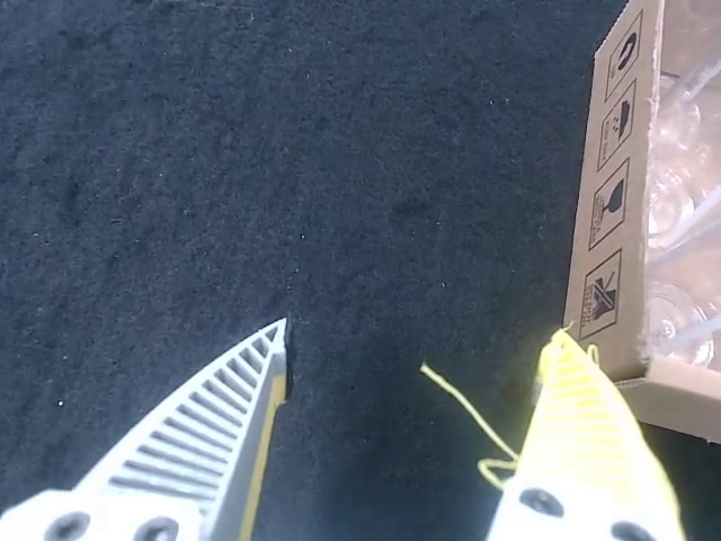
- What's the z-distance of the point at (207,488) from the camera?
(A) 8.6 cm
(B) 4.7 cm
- (A) 8.6 cm
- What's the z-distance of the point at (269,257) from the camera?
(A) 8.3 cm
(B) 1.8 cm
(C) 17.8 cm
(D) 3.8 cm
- (C) 17.8 cm
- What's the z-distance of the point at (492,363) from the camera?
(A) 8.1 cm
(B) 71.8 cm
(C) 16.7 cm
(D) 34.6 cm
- (C) 16.7 cm
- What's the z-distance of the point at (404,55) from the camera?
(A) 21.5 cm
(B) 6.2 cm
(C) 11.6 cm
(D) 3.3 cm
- (A) 21.5 cm
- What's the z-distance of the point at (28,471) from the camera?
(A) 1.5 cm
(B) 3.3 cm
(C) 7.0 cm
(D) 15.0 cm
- (D) 15.0 cm
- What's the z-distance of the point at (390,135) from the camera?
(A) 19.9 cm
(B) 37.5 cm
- (A) 19.9 cm
